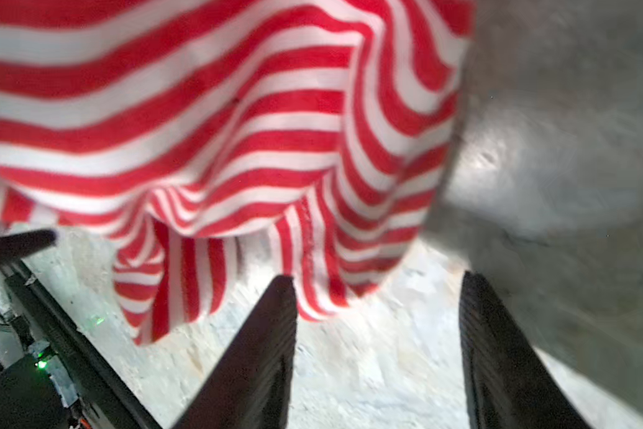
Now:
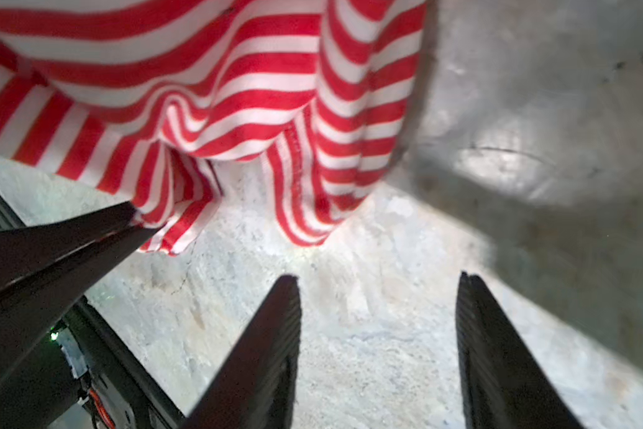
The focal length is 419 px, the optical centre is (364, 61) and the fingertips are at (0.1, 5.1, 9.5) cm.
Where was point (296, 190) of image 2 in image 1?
[307, 264]
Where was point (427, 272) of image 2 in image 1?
[449, 352]
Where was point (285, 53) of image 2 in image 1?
[297, 130]
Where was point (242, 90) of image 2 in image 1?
[246, 169]
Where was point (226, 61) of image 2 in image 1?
[227, 142]
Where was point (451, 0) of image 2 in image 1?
[486, 84]
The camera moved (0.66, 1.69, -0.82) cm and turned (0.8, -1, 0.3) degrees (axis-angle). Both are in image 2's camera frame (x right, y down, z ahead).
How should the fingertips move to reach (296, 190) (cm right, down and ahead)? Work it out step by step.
In image 1: (307, 264)
Lens distortion: small
Corrected for the turn = (307, 264) rotated by (-0.8, 1, -0.3) degrees = (315, 271)
Parallax in y = 271 - 190 = 81 px
Pixels from centre = 271 - 61 = 210 px
Depth = (focal length × move down - pixels from centre × move ahead) / parallax = (419 × 1.69 - 210 × (-0.82)) / 81 = (708.11 - (-172.2)) / 81 = 880.31 / 81 = 10.9 cm
Right of the camera ≈ -1.8 cm
Down from the camera ≈ 3.1 cm
From the fingertips = (right, down, depth) - fingertips = (-1.8, 3.1, 10.9) - (0.1, 5.1, 9.5) = (-1.9, -2.0, 1.4) cm
Between the fingers? no
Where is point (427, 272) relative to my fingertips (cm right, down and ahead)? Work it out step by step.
In image 1: (449, 352)
Lens distortion: small
Corrected for the turn = (449, 352) rotated by (-0.8, 1, -0.3) degrees = (459, 361)
Parallax in y = 361 - 272 = 89 px
Pixels from centre = 361 - 61 = 300 px
Depth = (focal length × move down - pixels from centre × move ahead) / parallax = (419 × 1.69 - 300 × (-0.82)) / 89 = (708.11 - (-246)) / 89 = 954.11 / 89 = 10.7 cm
Right of the camera ≈ 1.6 cm
Down from the camera ≈ 5.0 cm
From the fingertips = (right, down, depth) - fingertips = (1.6, 5.0, 10.7) - (0.1, 5.1, 9.5) = (1.5, -0.1, 1.2) cm
Between the fingers? maybe
